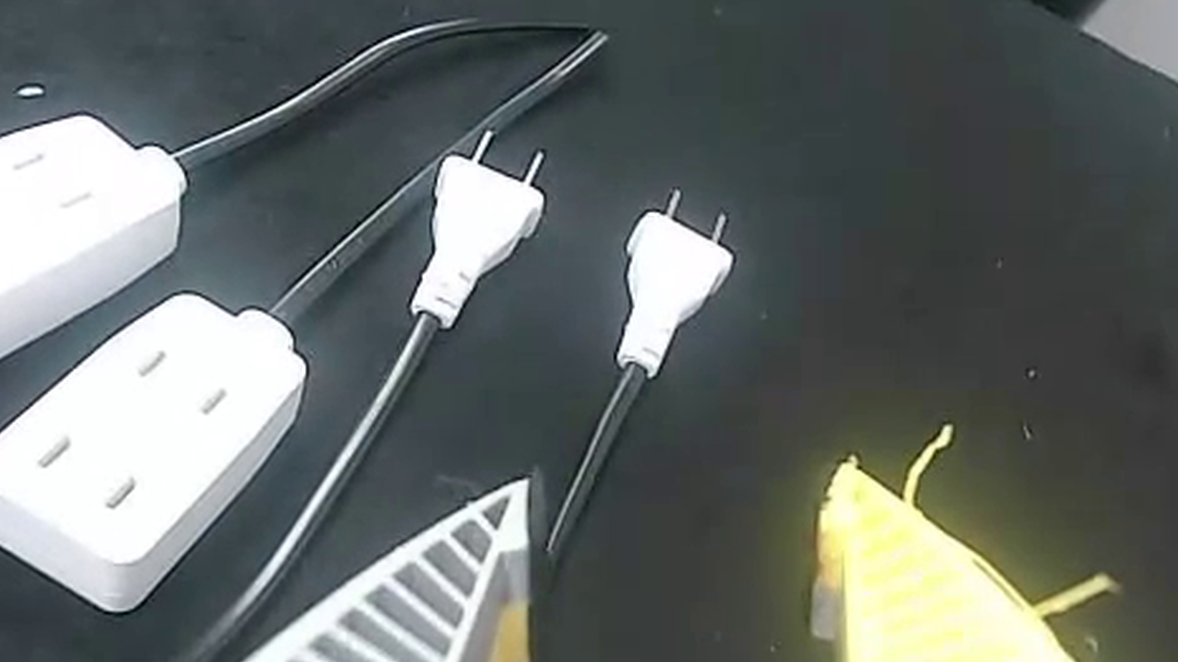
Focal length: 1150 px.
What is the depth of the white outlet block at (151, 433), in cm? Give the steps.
Physical size ≈ 5.6 cm
Edge pixels: (26, 559), (269, 316)
Apparent size = √((269 - 26)² + (559 - 316)²) = 344 px
Depth = focal length · physical size / apparent size = 1150 · 5.6 / 344 = 18.7 cm
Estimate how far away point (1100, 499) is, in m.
0.28
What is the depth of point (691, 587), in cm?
22.5
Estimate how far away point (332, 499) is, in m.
0.21
